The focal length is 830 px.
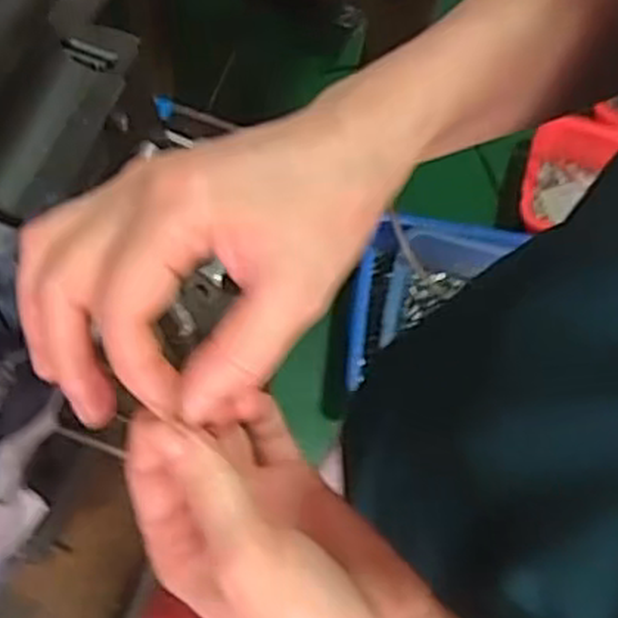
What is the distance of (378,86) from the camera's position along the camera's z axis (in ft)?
0.912

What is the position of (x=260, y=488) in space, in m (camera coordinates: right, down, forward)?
(-0.018, 0.064, 0.297)

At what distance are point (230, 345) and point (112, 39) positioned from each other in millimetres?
381

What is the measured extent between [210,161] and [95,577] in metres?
0.389

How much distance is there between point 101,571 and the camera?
541 mm

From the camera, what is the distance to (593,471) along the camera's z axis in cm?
25.4

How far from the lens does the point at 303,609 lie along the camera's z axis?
9.61 inches

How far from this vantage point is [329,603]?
249mm

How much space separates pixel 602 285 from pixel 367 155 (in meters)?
0.077

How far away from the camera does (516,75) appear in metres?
0.310

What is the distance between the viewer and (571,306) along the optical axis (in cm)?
26.8

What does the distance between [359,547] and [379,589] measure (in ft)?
0.062

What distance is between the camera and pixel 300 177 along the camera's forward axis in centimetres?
24.2

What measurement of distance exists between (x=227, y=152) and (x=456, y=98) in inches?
3.29

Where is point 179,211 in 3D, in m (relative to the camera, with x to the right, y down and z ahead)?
(-0.036, -0.027, 0.225)

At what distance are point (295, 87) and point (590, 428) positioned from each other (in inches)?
56.86

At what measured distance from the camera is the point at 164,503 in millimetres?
275

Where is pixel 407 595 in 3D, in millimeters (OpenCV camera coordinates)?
(30, 88, 265)
